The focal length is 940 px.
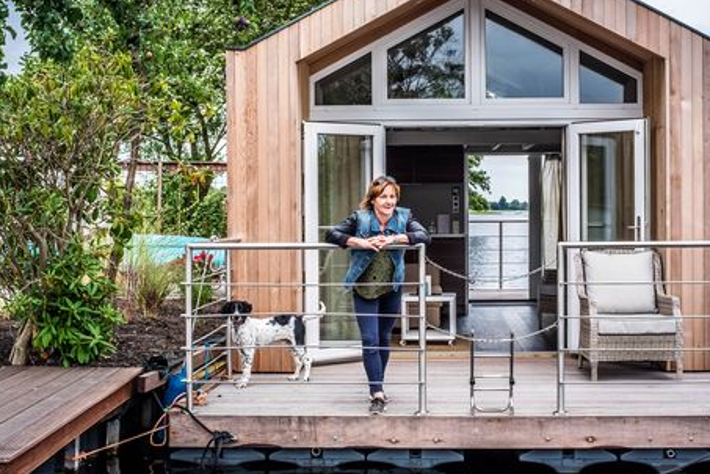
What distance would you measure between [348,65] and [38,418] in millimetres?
4183

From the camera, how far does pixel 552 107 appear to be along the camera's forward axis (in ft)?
26.9

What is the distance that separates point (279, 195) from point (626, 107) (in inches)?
124

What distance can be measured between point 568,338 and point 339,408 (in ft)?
8.97

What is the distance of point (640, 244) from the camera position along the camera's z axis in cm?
613

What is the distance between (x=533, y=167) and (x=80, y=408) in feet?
29.3

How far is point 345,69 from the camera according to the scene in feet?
27.3

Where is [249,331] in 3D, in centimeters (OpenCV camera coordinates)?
(-79, 71, 710)

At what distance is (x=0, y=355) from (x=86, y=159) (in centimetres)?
176

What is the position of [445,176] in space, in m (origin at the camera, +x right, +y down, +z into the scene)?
(1.22, -0.81, 12.47)

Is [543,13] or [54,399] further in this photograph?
[543,13]

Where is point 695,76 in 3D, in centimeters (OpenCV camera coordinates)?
(272, -129, 740)

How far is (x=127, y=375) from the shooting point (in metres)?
6.90

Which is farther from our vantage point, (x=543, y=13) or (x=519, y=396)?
(x=543, y=13)

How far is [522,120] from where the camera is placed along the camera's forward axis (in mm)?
8180

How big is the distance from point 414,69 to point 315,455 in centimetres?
359

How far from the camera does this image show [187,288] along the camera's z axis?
20.3 ft

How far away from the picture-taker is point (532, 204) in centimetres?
1317

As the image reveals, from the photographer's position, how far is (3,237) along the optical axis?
7.55 meters

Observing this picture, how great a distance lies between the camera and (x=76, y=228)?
778 cm

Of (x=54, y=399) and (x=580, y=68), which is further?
(x=580, y=68)
